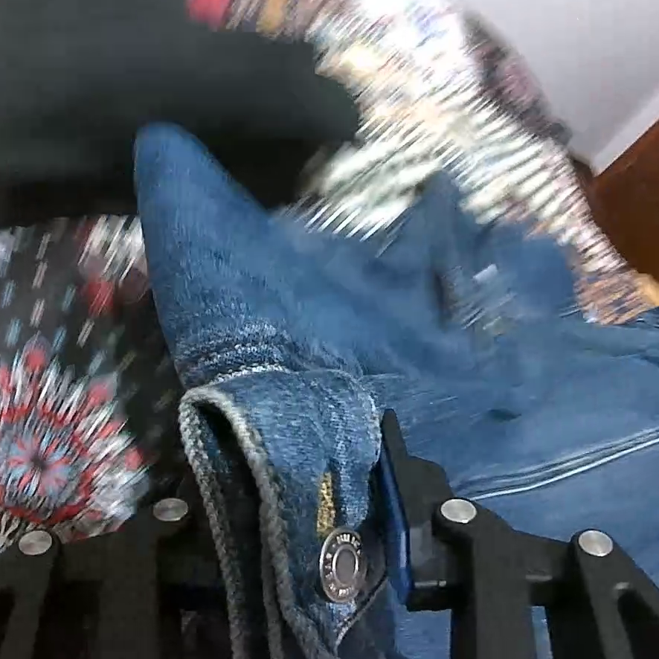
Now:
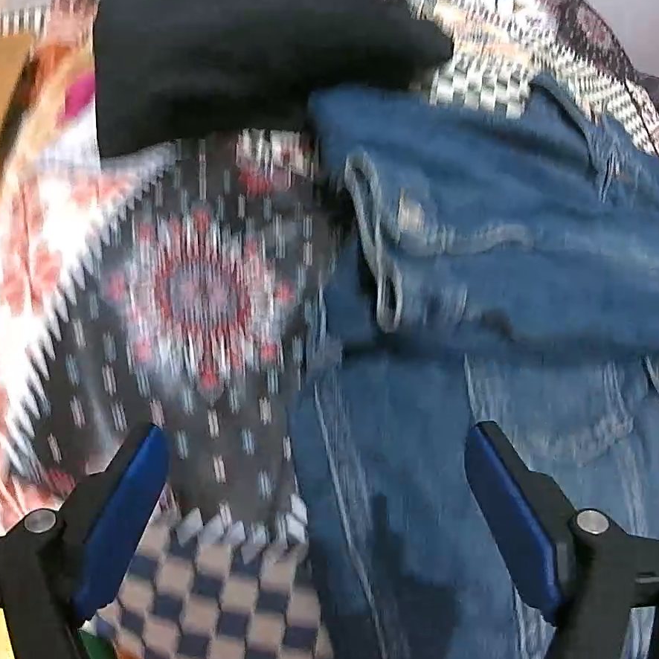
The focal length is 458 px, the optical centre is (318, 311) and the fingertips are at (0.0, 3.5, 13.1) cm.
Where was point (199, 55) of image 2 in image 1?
[41, 120]
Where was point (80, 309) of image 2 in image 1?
out of view
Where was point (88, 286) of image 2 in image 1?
out of view
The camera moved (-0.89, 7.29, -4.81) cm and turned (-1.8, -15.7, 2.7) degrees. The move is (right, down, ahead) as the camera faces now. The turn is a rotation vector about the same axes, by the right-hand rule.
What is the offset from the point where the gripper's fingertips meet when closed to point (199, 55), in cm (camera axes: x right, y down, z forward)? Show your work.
Match in image 1: (41, 120)
Lens distortion: too large to triangulate
Depth by eye: about 25.7 cm
Right of the camera: about -7.7 cm
Down from the camera: about -16.7 cm
From the fingertips = (right, down, depth) - fingertips = (-7.7, -16.7, 25.7) - (0.0, 3.5, 13.1) = (-7.7, -20.2, 12.6) cm
Would closing now pinch that exact spot? no
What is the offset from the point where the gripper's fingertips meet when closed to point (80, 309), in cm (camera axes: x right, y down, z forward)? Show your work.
Match in image 1: out of view, so can't triangulate
Depth by eye: about 20.9 cm
Right of the camera: about -12.0 cm
Down from the camera: about -0.1 cm
From the fingertips = (right, down, depth) - fingertips = (-12.0, -0.1, 20.9) - (0.0, 3.5, 13.1) = (-12.0, -3.6, 7.8) cm
Would closing now pinch that exact spot? no
